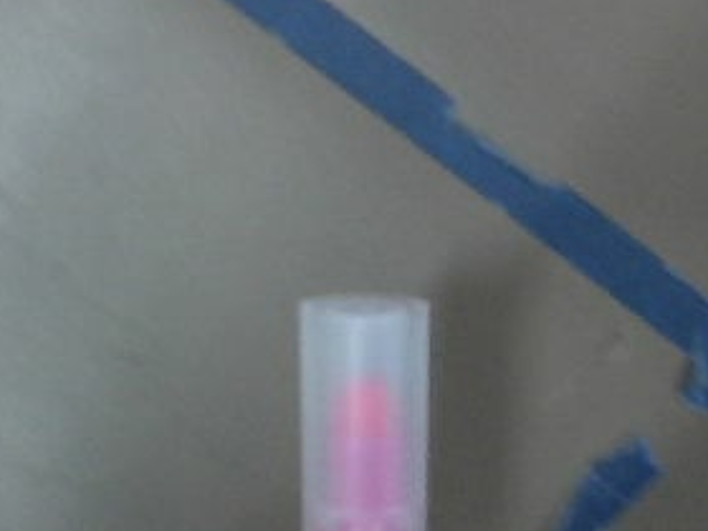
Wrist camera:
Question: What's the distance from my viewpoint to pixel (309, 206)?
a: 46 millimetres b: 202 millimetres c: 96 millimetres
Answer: b

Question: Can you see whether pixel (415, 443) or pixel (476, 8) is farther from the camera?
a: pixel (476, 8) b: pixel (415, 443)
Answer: a

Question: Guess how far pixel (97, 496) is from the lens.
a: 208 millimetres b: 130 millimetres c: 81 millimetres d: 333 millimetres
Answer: a

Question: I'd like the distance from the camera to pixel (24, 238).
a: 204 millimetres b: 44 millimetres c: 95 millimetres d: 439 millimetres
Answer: a

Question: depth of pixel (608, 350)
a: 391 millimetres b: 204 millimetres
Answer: b

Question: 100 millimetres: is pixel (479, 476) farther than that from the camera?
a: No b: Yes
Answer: b

